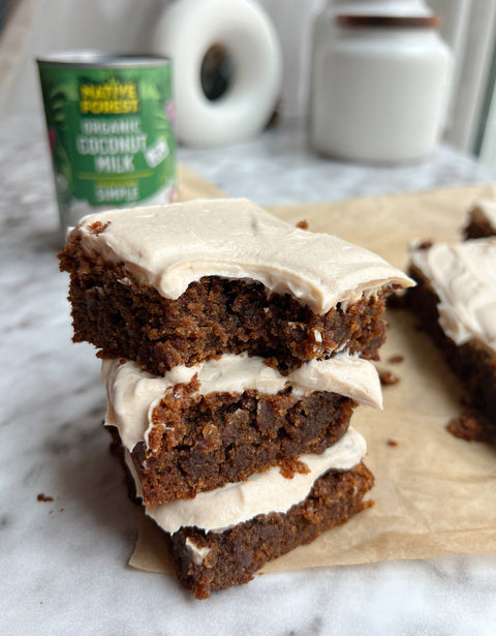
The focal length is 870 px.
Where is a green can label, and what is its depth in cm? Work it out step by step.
Location: (109, 137)
Opposite edges: (102, 68), (117, 207)
Apparent span = √((117 - 102)² + (207 - 68)²) = 140 px
Actual span ≈ 7.9 cm
Depth = focal length × actual span / apparent span = 870 × 7.9 / 140 = 49.1 cm
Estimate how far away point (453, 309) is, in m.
0.457
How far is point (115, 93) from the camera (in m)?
0.477
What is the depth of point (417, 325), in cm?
51.4
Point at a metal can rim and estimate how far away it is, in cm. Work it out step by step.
Location: (101, 59)
Opposite edges: (36, 59), (169, 60)
Apparent span = √((169 - 36)² + (60 - 59)²) = 133 px
Actual span ≈ 7.6 cm
Depth = focal length × actual span / apparent span = 870 × 7.6 / 133 = 49.7 cm
